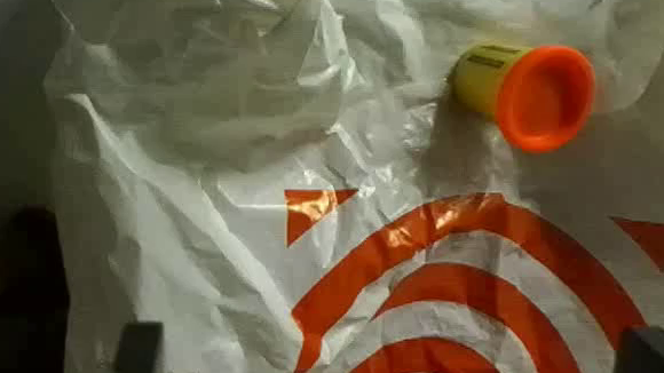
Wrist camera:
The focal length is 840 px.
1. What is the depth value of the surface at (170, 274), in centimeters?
32.9 cm or so.
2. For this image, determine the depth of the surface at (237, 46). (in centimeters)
The camera is 32.7 cm from the surface at (237, 46).
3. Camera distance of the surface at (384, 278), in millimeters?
429 mm or so.
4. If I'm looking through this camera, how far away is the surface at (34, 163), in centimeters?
It's roughly 37.7 cm from the lens.
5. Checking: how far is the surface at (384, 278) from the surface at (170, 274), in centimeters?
Best guess: 13.5 cm.
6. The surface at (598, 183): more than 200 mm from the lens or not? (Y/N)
Y.
